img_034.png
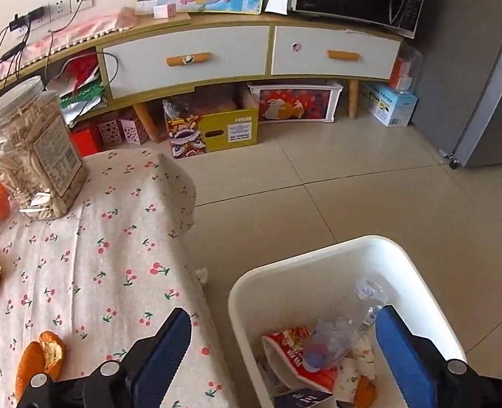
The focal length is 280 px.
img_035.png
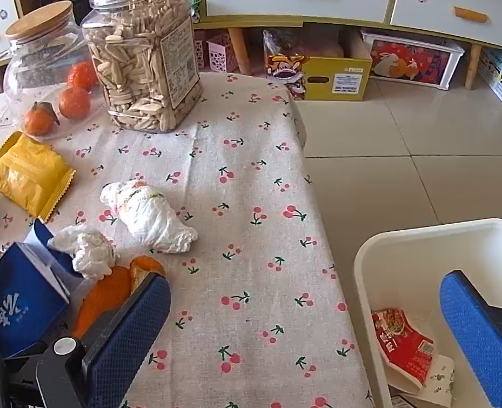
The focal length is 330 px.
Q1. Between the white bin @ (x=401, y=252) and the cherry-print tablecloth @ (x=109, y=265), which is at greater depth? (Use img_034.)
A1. the white bin

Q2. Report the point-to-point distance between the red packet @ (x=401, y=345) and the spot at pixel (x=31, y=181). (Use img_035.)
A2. approximately 51.3 centimetres

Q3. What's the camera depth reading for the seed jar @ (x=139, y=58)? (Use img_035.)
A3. approximately 26.9 centimetres

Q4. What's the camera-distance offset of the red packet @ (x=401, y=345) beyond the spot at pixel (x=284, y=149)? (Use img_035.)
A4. approximately 11.2 centimetres

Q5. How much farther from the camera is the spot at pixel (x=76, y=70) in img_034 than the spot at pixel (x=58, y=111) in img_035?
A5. 35.1 centimetres

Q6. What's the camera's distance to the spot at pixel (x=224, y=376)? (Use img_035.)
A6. approximately 19.2 centimetres

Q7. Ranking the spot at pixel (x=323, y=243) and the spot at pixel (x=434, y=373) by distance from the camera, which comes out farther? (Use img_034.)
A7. the spot at pixel (x=323, y=243)

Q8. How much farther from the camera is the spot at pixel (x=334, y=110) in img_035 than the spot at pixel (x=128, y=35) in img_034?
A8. 24.1 centimetres

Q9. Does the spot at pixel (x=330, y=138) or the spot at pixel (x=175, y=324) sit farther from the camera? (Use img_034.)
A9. the spot at pixel (x=330, y=138)

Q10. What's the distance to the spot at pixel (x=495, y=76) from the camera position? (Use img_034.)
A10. approximately 57.9 centimetres

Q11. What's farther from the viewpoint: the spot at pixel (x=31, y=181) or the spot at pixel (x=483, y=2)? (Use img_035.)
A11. the spot at pixel (x=483, y=2)

